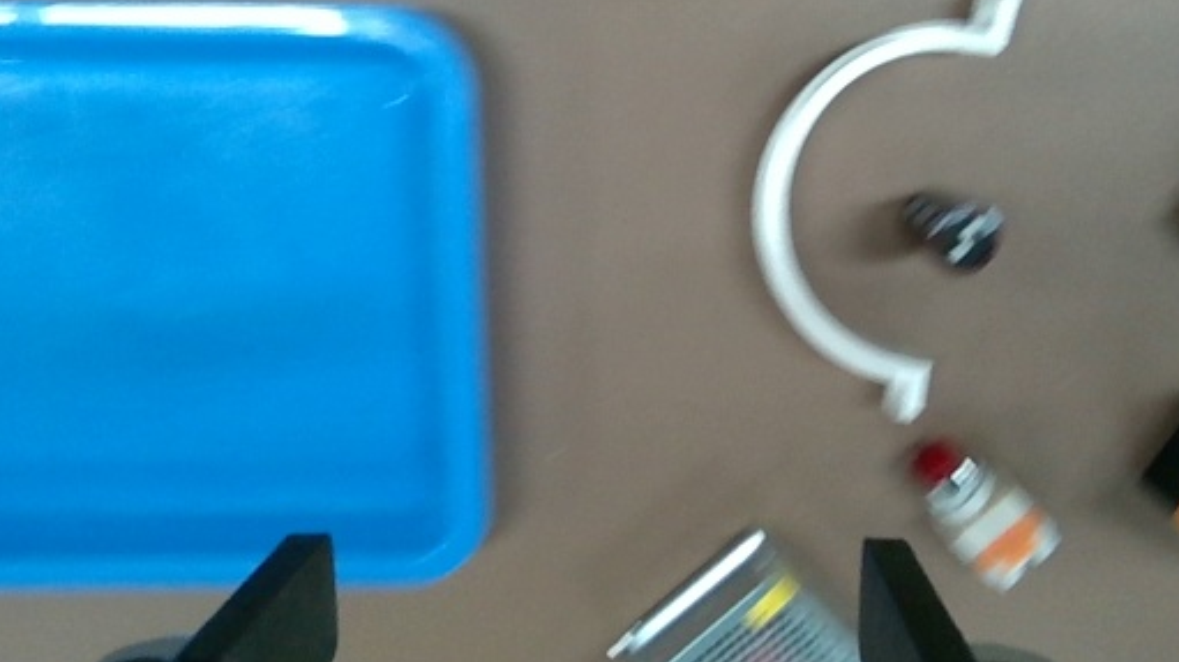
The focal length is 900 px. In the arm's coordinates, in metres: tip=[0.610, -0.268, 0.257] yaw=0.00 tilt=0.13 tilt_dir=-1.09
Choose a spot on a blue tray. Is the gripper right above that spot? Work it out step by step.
Blue tray: at (197, 264)
Spot straight below the gripper: (597, 271)
Gap right in the image ~ -0.184 m
Gap up in the image ~ 0.010 m
Image right, in the arm's axes = (cos(yaw), sin(yaw)) = (cos(0.00), sin(0.00)) = (1.000, 0.000)
Image up, in the arm's axes = (-sin(yaw), cos(yaw)) = (0.000, 1.000)
Move = gap right * image right + gap up * image up = -0.184 * (1.000, 0.000) + 0.010 * (0.000, 1.000) = (-0.184, 0.010) m
Goal = tip + move = (0.610, -0.268) + (-0.184, 0.010) = (0.426, -0.258) m
Length of the move = sqrt((-0.184)**2 + 0.010**2) = 0.184 m
Lined up (within 0.02 m)? 0.184 >= 0.02, so no
